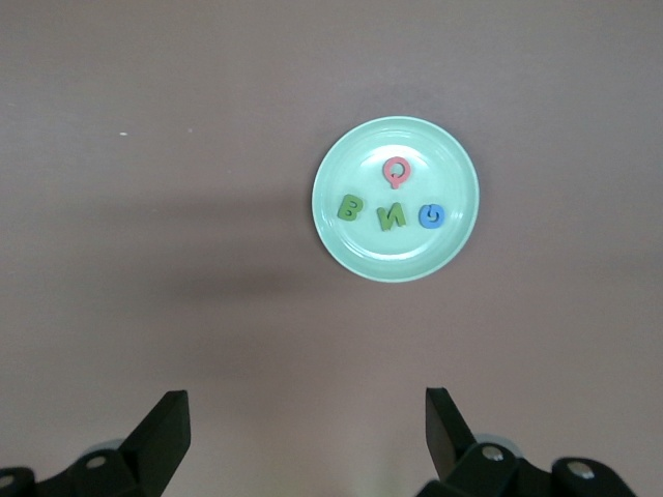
<question>the move, not forward, that aims the claw at the light green plate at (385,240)?</question>
<answer>right 79 mm / up 32 mm</answer>
<question>Say how far the tool tip is from the green letter at (353,204).</question>
<answer>roughly 353 mm</answer>
<question>What is the forward (approach-axis) distance from the jaw tips to the light green plate?</question>
<answer>roughly 346 mm</answer>
